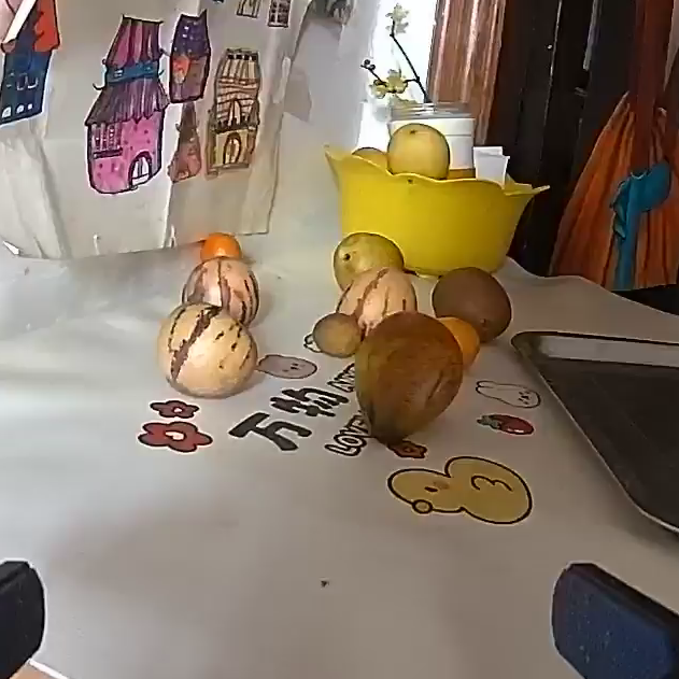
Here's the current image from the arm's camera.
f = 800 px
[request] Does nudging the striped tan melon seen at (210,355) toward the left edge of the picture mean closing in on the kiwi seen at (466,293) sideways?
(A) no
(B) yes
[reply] (A) no
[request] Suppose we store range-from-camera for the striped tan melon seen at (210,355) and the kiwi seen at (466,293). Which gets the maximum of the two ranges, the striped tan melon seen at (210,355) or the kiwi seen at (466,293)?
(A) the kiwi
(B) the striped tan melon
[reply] (A) the kiwi
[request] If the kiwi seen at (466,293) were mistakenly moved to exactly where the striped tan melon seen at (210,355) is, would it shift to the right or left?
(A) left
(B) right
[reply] (A) left
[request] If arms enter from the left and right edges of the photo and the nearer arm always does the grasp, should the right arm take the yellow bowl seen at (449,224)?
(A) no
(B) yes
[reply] (B) yes
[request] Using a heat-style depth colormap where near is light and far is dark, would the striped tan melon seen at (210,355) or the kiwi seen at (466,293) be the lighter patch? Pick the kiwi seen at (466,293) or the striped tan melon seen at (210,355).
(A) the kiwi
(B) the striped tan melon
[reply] (B) the striped tan melon
